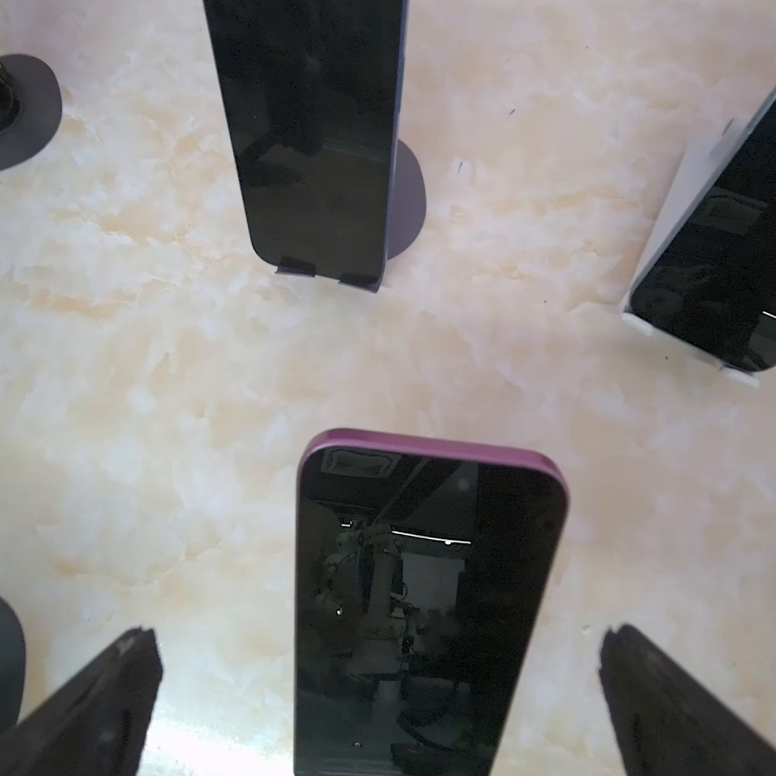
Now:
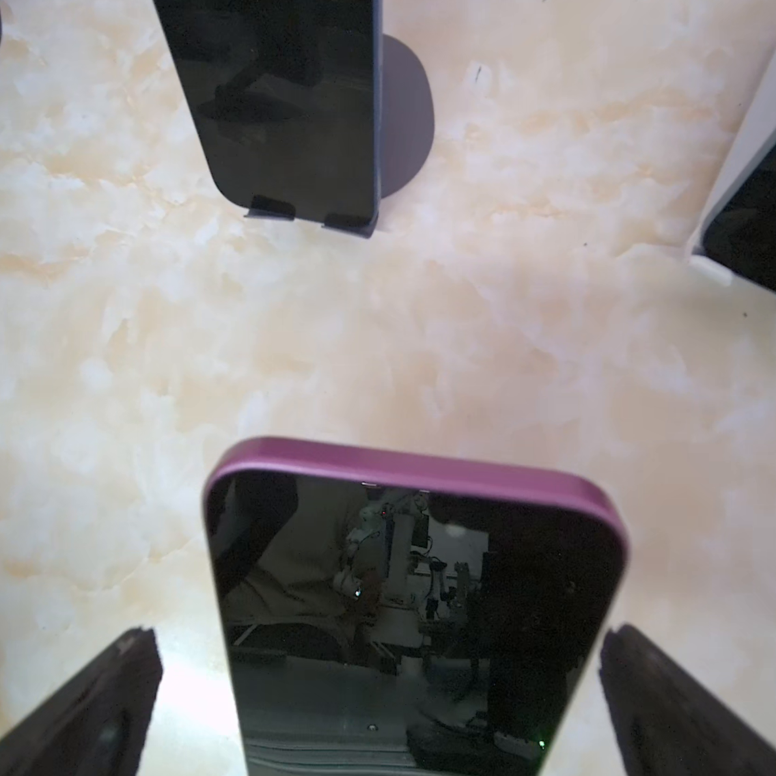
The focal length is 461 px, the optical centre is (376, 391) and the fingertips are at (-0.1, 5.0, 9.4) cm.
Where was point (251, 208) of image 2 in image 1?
[280, 266]
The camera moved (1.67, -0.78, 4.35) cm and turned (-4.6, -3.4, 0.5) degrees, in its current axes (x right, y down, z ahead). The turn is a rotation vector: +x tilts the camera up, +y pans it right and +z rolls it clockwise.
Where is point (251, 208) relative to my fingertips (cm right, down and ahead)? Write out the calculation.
Same point in image 1: (280, 266)
Lens distortion: small
Without the rotation = (280, 266) rotated by (4.6, 3.4, -0.5) degrees = (305, 228)
Parallax in x = 305 - 251 = 54 px
Pixels from centre = 305 - 376 = -71 px
Depth = (focal length × move right - pixels from centre × move ahead) / parallax = (461 × 1.67 - (-71) × 4.35) / 54 = (769.87 - (-308.85)) / 54 = 1078.72 / 54 = 20.0 cm
Right of the camera ≈ -5.4 cm
Down from the camera ≈ -7.4 cm
Offset = (right, down, depth) - fingertips = (-5.4, -7.4, 20.0) - (-0.1, 5.0, 9.4) = (-5.3, -12.4, 10.6) cm
Between the fingers? no
